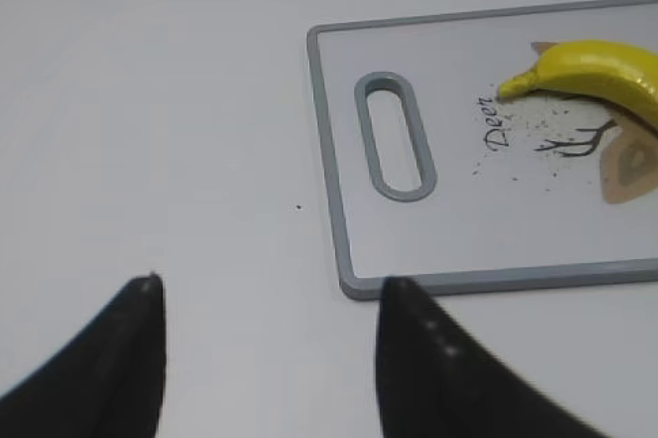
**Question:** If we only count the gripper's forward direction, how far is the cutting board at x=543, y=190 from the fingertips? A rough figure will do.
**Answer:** 26 centimeters

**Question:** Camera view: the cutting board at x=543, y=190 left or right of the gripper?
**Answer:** right

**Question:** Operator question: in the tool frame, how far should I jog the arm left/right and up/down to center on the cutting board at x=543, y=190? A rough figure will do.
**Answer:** right: 17 centimeters, down: 9 centimeters

